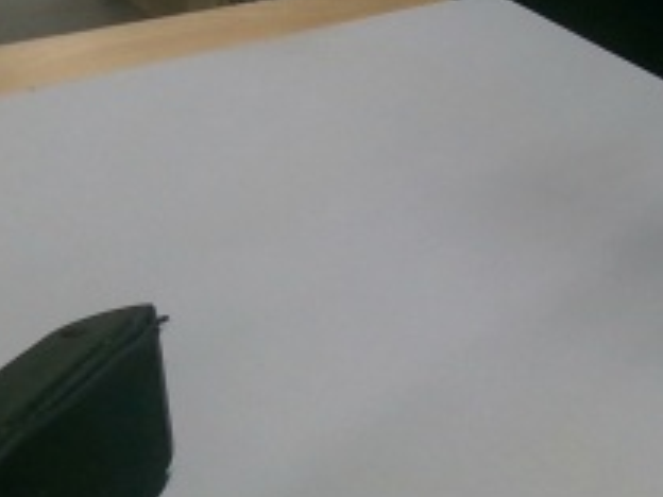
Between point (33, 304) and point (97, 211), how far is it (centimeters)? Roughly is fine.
6 cm

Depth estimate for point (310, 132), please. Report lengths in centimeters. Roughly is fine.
40 cm

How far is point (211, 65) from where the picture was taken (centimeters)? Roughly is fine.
45 cm

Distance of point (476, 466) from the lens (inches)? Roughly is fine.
9 in

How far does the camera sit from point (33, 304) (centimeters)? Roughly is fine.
28 cm

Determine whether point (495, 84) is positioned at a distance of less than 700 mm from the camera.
yes

